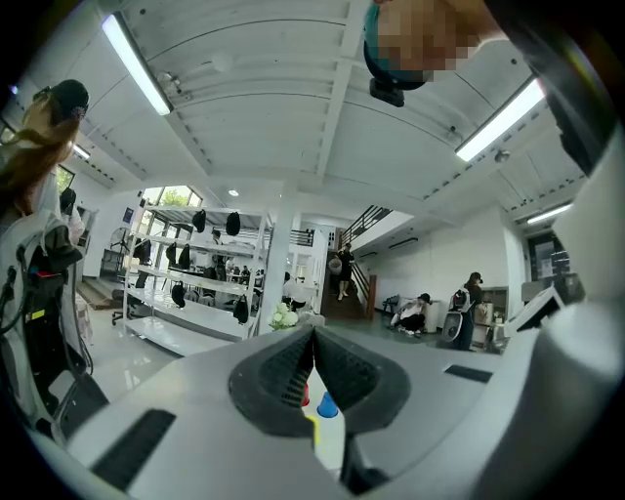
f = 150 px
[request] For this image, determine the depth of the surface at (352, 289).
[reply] 4.6 meters
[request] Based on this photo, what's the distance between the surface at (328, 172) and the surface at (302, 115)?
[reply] 1.0 meters
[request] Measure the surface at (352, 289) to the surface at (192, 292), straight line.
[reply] 4.3 meters
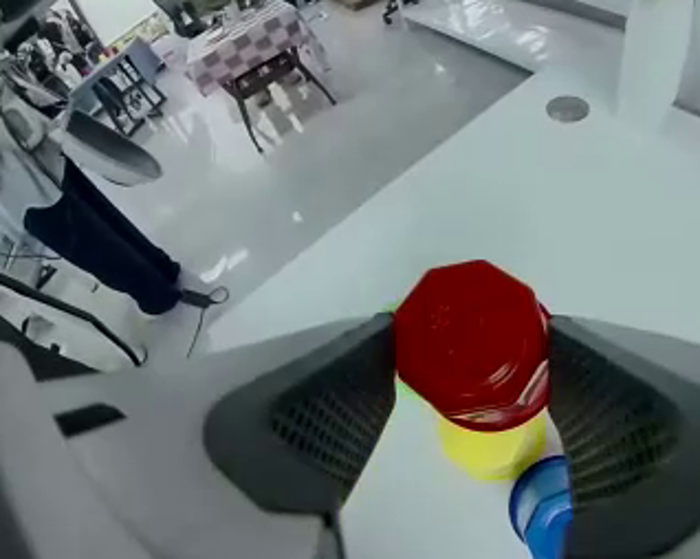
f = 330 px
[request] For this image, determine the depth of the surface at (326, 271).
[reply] 0.4 meters
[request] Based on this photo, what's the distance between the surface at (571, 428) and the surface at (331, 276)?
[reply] 0.3 meters
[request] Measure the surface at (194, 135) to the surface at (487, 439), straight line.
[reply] 3.1 meters
